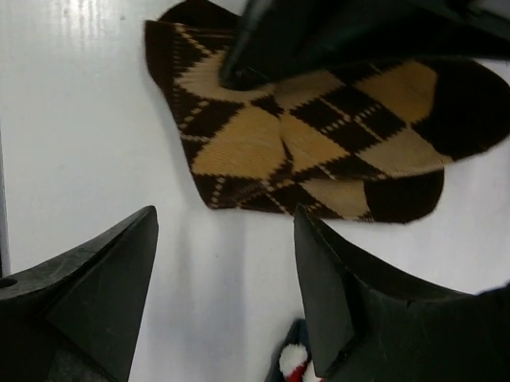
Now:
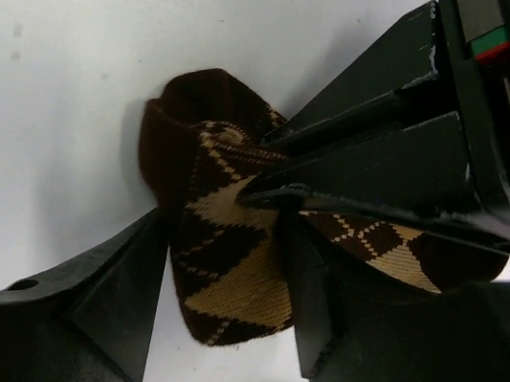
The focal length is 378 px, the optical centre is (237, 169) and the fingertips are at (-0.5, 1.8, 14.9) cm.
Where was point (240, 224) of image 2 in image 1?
[223, 99]
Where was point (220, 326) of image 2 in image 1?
[218, 183]
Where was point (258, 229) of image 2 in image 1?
[238, 103]
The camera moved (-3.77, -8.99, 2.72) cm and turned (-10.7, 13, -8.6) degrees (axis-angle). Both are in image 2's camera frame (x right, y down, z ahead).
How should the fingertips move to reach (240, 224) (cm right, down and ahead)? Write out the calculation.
Same point in image 1: (223, 99)
Lens distortion: small
With the camera's turn undone = (223, 99) rotated by (10.7, -13, 8.6) degrees = (149, 10)
Parallax in y = 10 - 224 = -214 px
Pixels from centre = 10 - 169 = -159 px
Depth = (focal length * move down - pixels from centre * move ahead) / parallax = (378 * (-8.99) - (-159) * 2.72) / (-214) = (-3398.22 - (-432.48)) / (-214) = -2965.74 / (-214) = 13.9 cm
Right of the camera = (x - centre x) * depth / focal length = (240 - 237) * 13.9 / 378 = 0.1 cm
Down from the camera = (y - centre y) * depth / focal length = (224 - 169) * 13.9 / 378 = 2.0 cm
Offset = (right, down, depth) - fingertips = (0.1, 2.0, 13.9) - (-0.5, 1.8, 14.9) = (0.6, 0.2, -1.0) cm
Between the fingers? yes
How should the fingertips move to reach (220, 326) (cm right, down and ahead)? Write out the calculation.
Same point in image 1: (218, 183)
Lens distortion: small
With the camera's turn undone = (218, 183) rotated by (10.7, -13, 8.6) degrees = (132, 101)
Parallax in y = 101 - 326 = -225 px
Pixels from centre = 101 - 169 = -68 px
Depth = (focal length * move down - pixels from centre * move ahead) / parallax = (378 * (-8.99) - (-68) * 2.72) / (-225) = (-3398.22 - (-184.96)) / (-225) = -3213.26 / (-225) = 14.3 cm
Right of the camera = (x - centre x) * depth / focal length = (220 - 237) * 14.3 / 378 = -0.6 cm
Down from the camera = (y - centre y) * depth / focal length = (326 - 169) * 14.3 / 378 = 5.9 cm
Offset = (right, down, depth) - fingertips = (-0.6, 5.9, 14.3) - (-0.5, 1.8, 14.9) = (-0.1, 4.1, -0.6) cm
Between the fingers? no
